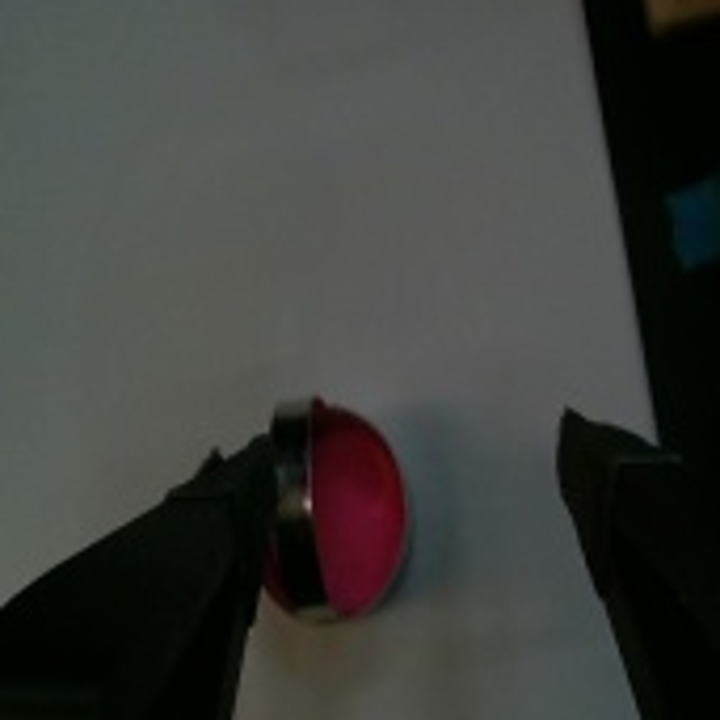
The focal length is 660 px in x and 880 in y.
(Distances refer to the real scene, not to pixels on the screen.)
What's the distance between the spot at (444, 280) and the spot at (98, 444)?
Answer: 0.150 meters.
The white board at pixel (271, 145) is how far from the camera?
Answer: 0.288 meters.
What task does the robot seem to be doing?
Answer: Picking up or releasing a small object
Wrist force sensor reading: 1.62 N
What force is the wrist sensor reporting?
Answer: 1.62 N
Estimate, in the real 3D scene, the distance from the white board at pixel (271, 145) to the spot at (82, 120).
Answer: 0.094 meters.
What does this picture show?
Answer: A dim view of two dark gripper fingers over a pale surface, with a rounded pink and shiny metallic object beside the left finger.
